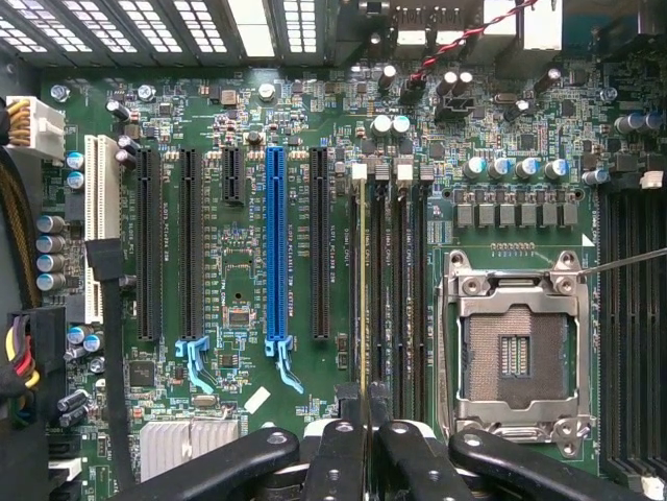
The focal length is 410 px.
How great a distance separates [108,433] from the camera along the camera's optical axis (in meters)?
0.20

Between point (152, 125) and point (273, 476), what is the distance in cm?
17.4

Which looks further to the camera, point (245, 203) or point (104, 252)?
point (245, 203)

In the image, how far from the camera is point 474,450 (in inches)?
3.78

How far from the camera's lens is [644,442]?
203mm

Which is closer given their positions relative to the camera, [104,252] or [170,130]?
[104,252]

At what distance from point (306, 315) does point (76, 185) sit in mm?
126

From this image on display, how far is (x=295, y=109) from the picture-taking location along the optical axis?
0.665ft

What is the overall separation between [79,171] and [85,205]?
0.02 metres

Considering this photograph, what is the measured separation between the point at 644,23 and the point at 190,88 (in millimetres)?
212

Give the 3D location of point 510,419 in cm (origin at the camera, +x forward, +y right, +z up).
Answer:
(19.9, 8.7, -8.0)

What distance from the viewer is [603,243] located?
20.4cm

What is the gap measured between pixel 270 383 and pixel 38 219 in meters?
0.14

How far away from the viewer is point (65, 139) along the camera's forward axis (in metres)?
0.20

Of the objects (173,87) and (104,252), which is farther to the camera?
(173,87)

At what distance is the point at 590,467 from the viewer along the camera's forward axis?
20.5 cm

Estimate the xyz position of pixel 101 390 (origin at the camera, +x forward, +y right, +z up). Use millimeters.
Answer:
(200, -114, -66)

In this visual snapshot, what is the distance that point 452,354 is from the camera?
7.92 inches

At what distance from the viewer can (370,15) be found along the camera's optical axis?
0.18 metres

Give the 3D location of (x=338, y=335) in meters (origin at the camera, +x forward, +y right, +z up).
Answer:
(0.202, 0.003, -0.039)

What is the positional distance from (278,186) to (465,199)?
3.62 inches
